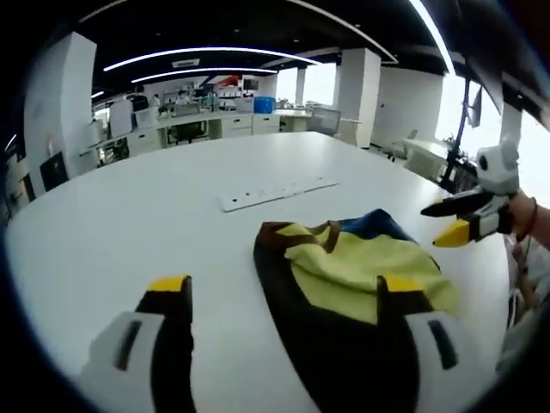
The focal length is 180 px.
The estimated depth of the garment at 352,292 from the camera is 17.5 centimeters.
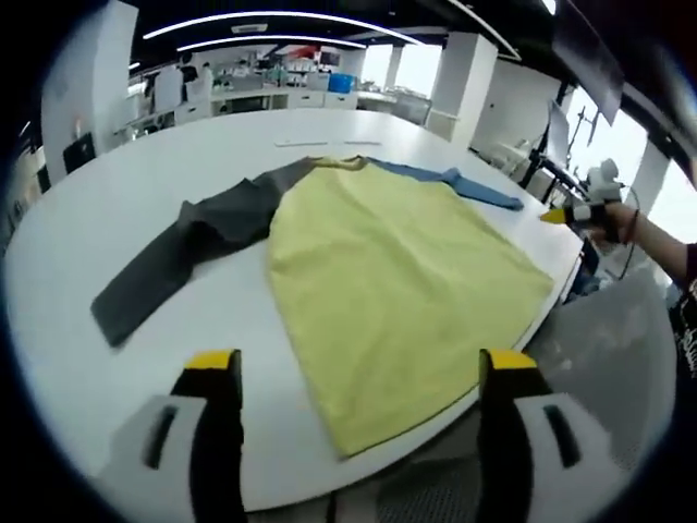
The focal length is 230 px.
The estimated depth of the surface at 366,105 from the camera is 290.4 centimeters.
